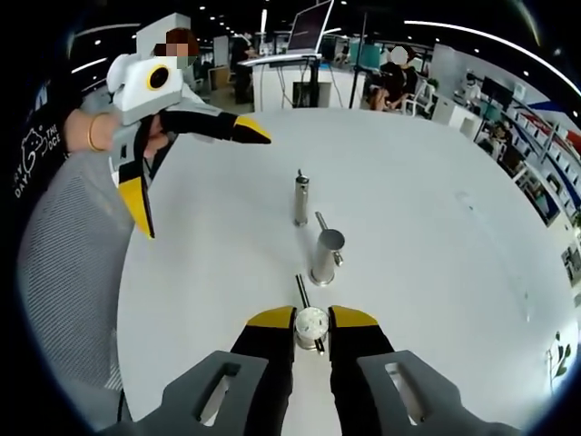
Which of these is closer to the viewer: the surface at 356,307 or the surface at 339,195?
The surface at 356,307 is the nearer one.
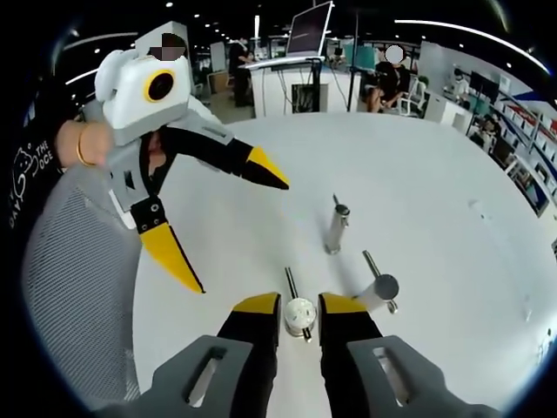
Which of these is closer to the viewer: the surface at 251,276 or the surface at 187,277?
The surface at 187,277 is the nearer one.
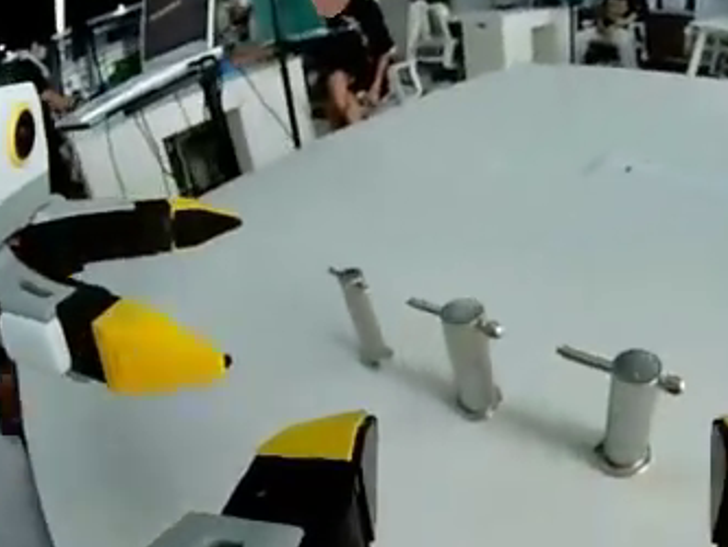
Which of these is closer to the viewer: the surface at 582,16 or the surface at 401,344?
The surface at 401,344 is the nearer one.
